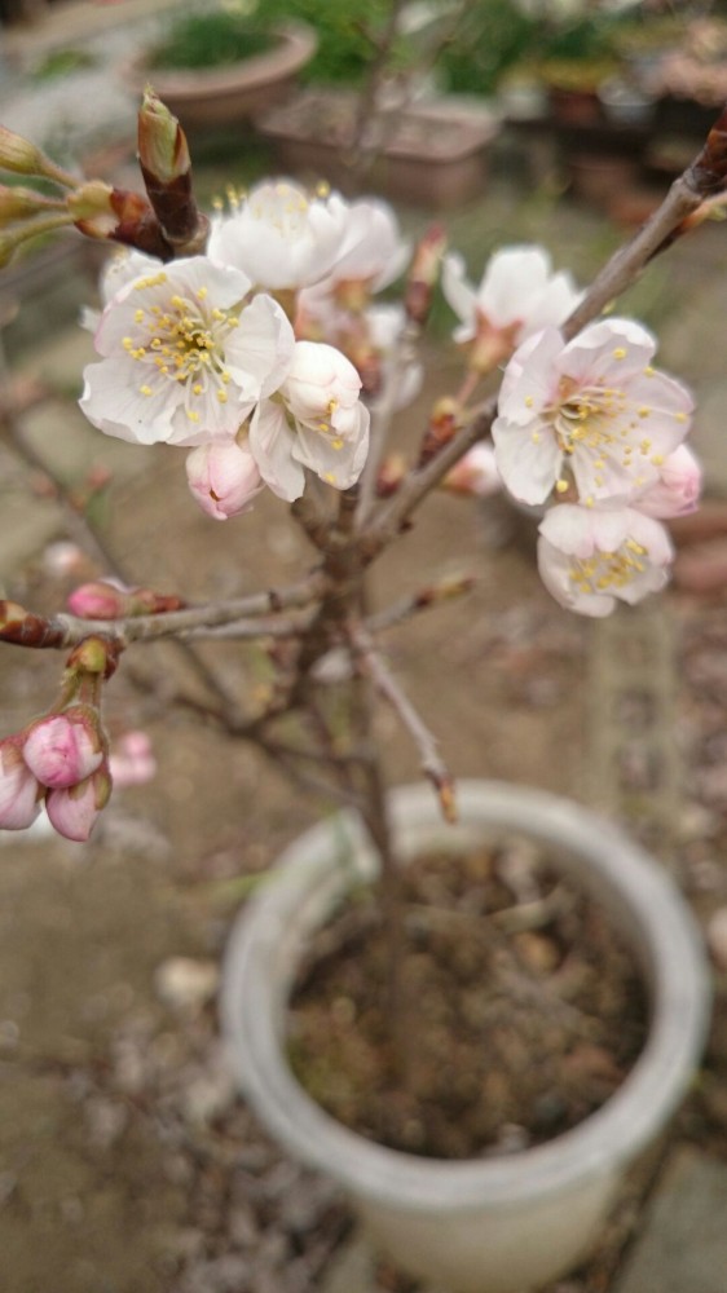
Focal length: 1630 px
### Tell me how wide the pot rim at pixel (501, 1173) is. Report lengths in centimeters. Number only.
17.5

